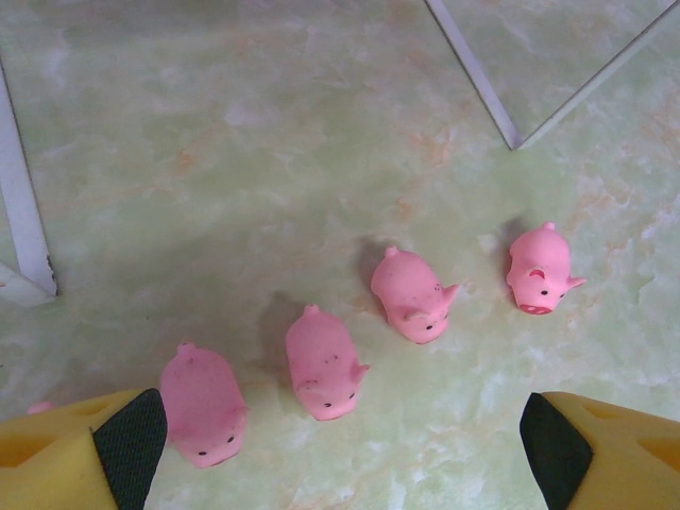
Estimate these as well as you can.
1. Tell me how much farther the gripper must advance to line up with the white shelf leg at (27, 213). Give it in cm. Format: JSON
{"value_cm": 10.5}
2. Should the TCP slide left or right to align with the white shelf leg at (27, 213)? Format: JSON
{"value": "left"}
